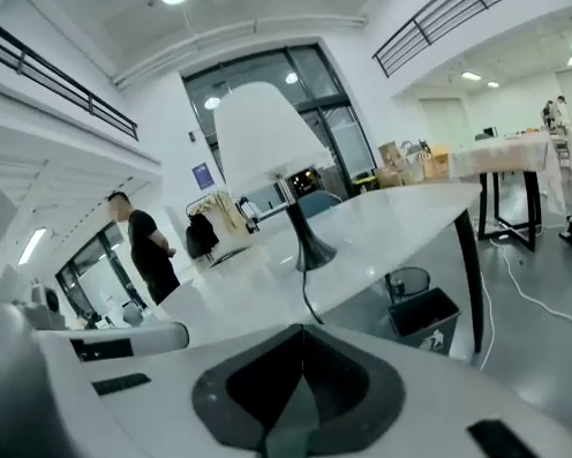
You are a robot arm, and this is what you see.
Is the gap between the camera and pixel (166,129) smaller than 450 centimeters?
yep
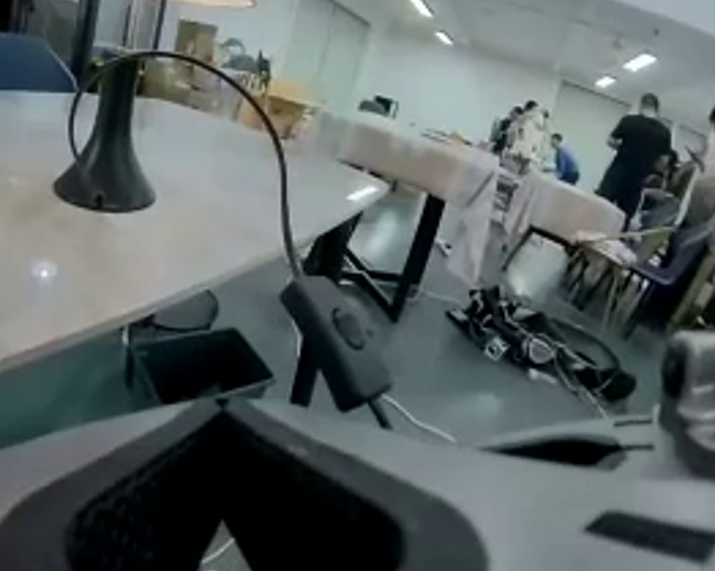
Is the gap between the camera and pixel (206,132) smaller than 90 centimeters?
yep
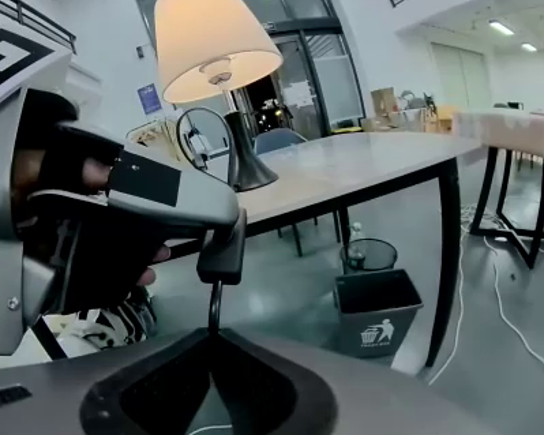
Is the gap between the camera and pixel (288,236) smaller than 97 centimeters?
nope
